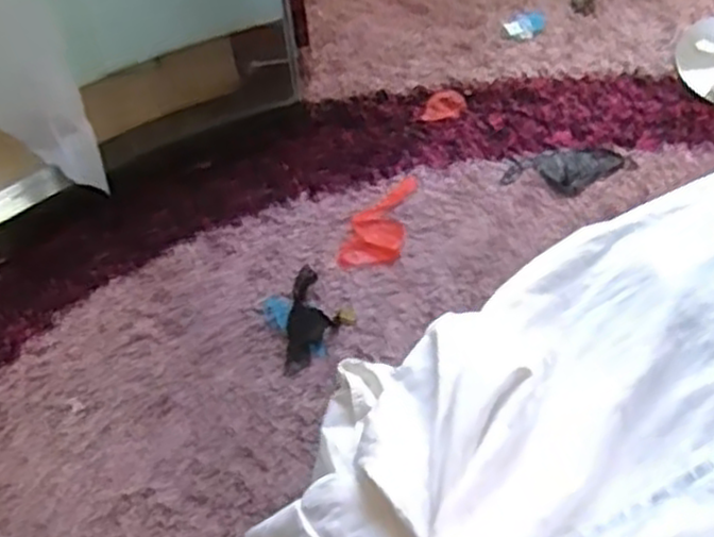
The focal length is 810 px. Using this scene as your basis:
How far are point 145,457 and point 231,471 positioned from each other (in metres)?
0.161

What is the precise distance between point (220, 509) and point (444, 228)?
74.0cm

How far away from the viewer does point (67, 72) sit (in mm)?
1472

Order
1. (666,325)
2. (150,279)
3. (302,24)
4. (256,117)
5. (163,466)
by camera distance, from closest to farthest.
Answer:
(666,325) → (163,466) → (150,279) → (256,117) → (302,24)

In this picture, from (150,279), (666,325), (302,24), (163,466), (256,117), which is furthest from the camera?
(302,24)

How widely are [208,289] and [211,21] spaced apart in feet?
1.868

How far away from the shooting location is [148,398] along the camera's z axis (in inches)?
59.10

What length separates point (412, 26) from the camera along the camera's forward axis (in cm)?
215.3

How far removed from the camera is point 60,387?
1.524 m

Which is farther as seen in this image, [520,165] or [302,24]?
[302,24]

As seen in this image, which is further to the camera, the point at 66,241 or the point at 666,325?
the point at 66,241

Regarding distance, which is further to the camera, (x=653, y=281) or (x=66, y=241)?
(x=66, y=241)

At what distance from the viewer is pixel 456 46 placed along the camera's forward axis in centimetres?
209.3

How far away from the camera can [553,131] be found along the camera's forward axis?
187.3cm

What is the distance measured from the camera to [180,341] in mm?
1567

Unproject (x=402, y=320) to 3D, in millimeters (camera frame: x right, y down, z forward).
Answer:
(89, 103, 1587)

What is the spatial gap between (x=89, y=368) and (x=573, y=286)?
3.240 feet

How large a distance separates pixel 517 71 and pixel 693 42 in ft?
1.541

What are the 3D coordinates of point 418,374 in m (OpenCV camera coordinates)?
(0.066, 0.115, 0.871)

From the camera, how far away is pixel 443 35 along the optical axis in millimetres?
2132

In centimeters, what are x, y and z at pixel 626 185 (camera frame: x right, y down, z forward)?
(58.7, -18.0, 175.7)

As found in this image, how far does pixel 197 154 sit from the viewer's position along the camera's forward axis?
1.823 meters

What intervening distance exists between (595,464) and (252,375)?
880 mm
